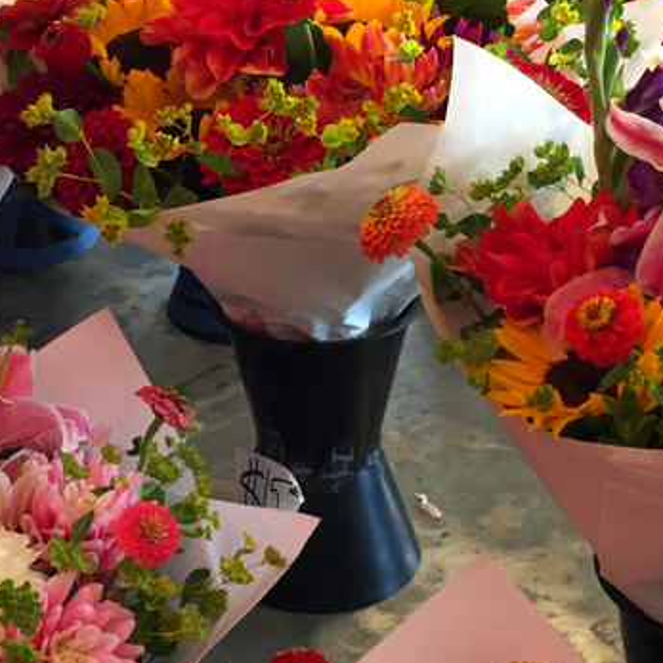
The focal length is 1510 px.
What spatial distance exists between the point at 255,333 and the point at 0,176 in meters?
0.32

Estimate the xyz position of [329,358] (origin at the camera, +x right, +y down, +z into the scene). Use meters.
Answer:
(0.00, 0.02, 1.27)

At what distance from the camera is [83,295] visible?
6.05 feet

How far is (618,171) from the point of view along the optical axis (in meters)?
0.92

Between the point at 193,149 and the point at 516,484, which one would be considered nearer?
the point at 193,149

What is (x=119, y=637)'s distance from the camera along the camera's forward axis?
793mm

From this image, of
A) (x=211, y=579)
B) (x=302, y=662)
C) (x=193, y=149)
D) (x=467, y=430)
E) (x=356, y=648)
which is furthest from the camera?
(x=467, y=430)

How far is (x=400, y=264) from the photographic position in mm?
1205

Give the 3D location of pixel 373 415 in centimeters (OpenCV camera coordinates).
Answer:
(4, 8, 135)

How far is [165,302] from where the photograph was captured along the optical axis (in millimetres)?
1838

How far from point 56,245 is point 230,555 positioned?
1.07 metres

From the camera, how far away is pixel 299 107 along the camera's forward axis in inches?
41.9

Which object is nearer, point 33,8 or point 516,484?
point 33,8

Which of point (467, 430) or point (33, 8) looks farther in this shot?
point (467, 430)

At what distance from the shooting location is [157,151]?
1088 mm

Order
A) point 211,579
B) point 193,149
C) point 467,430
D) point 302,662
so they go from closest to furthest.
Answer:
point 302,662 < point 211,579 < point 193,149 < point 467,430

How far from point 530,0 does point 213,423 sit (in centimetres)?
55

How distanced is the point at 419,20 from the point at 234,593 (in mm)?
502

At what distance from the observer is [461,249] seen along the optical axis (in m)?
0.94

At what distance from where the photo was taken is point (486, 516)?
58.2 inches

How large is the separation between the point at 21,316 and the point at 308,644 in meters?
0.66

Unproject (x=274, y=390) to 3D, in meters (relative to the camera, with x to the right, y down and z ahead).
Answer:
(-0.05, 0.05, 1.31)

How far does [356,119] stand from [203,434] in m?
0.57
